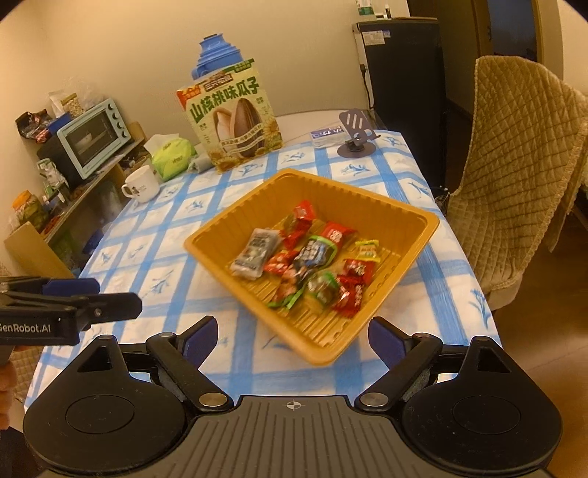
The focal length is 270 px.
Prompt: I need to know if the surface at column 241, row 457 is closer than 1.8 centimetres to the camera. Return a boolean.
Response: False

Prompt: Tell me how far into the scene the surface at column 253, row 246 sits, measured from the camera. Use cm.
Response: 39.0 centimetres

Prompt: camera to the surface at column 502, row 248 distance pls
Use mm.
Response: 645 millimetres

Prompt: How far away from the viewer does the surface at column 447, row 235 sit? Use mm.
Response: 345 millimetres

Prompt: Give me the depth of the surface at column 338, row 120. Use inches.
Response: 28.8 inches

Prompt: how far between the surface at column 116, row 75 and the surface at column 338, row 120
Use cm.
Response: 124.9 centimetres

